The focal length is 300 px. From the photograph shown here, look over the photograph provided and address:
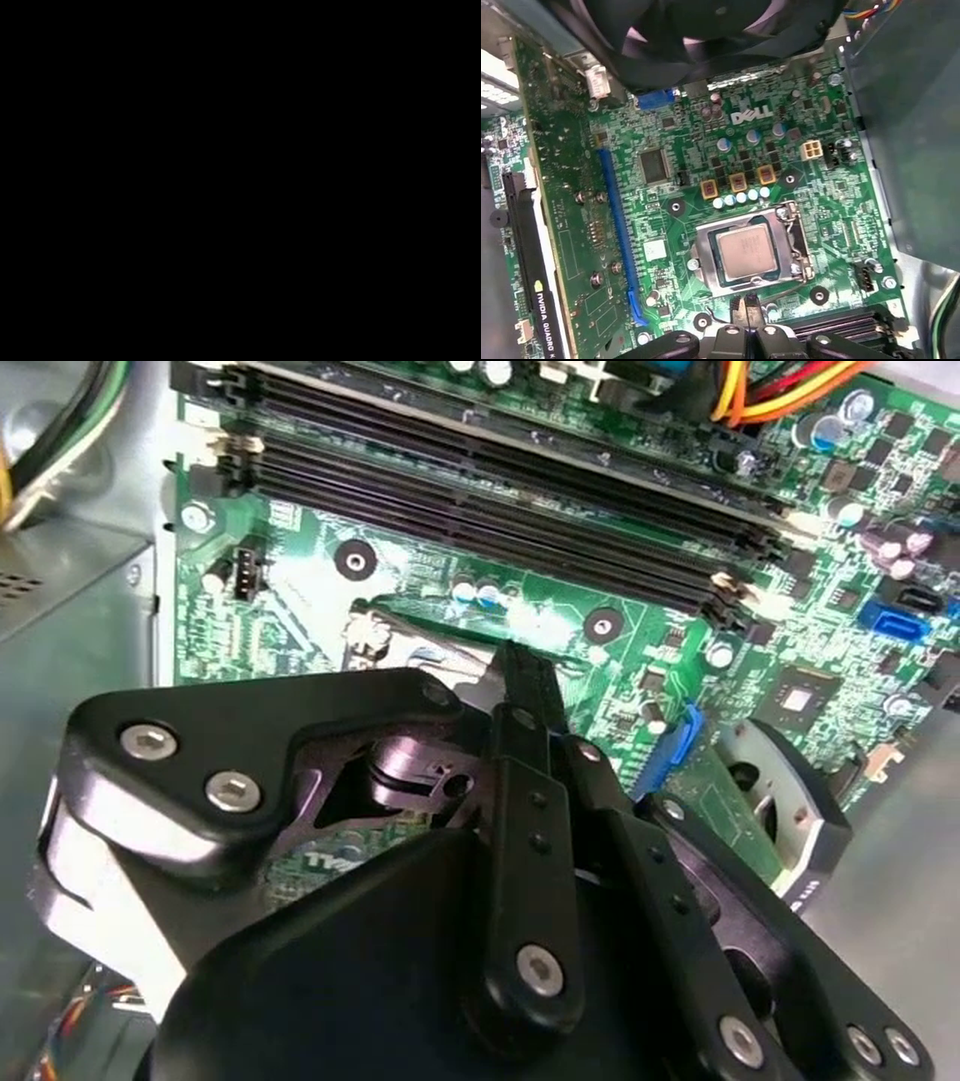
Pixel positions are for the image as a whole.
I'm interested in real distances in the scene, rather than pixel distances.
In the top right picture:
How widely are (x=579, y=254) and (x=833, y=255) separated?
145 mm

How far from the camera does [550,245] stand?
0.12 metres

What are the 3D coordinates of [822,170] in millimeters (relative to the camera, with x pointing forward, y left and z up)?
(188, -65, 8)

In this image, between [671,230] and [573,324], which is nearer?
[573,324]

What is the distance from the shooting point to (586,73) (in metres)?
0.17

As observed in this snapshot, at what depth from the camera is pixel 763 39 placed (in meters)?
0.13

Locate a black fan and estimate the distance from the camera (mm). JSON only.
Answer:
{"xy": [706, 30], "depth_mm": 103}

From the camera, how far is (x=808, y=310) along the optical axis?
0.606ft

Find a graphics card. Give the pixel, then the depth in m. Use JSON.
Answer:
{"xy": [534, 261], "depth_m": 0.122}

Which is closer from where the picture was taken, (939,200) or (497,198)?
(939,200)

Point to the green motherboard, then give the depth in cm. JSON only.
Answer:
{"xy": [669, 134], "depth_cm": 19.3}

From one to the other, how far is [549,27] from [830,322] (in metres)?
0.22

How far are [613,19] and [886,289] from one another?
0.20m

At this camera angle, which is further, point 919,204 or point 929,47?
point 919,204

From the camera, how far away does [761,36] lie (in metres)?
0.13

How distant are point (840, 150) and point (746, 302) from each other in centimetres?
10.8

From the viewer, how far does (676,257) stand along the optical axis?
7.46 inches

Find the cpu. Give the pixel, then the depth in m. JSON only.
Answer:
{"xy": [742, 252], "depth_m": 0.182}

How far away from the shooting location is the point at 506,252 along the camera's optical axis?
192 millimetres

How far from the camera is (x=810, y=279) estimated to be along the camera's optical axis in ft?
0.60

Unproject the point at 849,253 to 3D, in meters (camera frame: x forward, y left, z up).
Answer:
(0.185, -0.081, -0.044)
